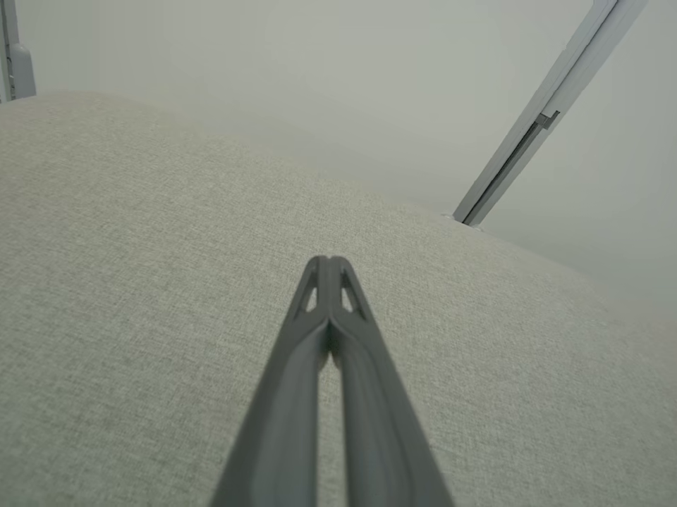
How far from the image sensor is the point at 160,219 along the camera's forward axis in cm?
26.3

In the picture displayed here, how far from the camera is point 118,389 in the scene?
169mm

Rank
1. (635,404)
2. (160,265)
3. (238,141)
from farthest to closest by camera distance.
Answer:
(238,141) > (635,404) > (160,265)

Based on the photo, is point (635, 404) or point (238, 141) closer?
point (635, 404)

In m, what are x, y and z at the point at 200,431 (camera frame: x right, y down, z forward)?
(-0.067, 0.086, 0.169)

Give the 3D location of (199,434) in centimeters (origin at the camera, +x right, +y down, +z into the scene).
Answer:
(-6.7, 8.7, 16.8)

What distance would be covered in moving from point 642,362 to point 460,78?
50.8 cm

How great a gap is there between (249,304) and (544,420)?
8.54 inches

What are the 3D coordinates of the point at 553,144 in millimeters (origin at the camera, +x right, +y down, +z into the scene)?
(408, -209, 650)

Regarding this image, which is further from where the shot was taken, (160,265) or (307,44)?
(307,44)

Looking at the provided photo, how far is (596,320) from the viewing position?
0.367 meters

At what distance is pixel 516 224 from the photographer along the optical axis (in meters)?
0.761

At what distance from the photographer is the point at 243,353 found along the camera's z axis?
0.203 m

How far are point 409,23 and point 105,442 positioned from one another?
671 millimetres

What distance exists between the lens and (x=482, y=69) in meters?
0.594

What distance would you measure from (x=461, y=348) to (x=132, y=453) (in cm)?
21.4

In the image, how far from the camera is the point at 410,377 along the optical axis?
0.229 metres

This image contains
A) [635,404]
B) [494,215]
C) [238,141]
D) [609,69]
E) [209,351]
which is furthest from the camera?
[494,215]

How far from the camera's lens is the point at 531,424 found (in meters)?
0.234

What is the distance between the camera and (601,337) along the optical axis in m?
0.343

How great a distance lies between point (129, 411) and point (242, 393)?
53 mm

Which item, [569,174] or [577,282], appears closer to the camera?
[577,282]

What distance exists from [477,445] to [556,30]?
0.642 m
